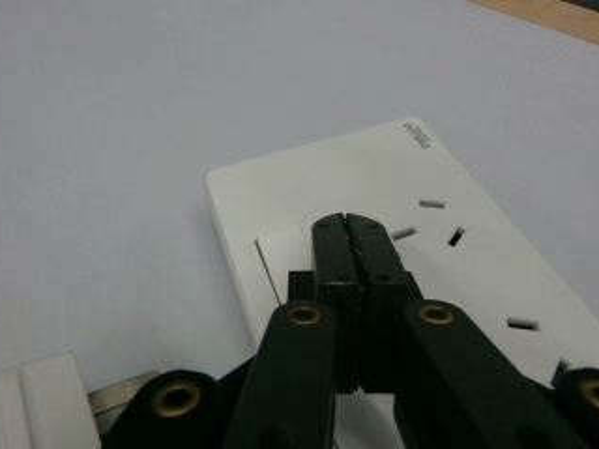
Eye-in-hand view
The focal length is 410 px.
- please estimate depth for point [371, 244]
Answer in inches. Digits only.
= 3.4
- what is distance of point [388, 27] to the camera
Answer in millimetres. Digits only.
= 248
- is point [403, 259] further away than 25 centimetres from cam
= No
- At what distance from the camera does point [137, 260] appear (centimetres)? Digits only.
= 14.8
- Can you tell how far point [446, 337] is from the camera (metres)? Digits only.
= 0.062
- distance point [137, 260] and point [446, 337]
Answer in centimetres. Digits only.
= 11.8
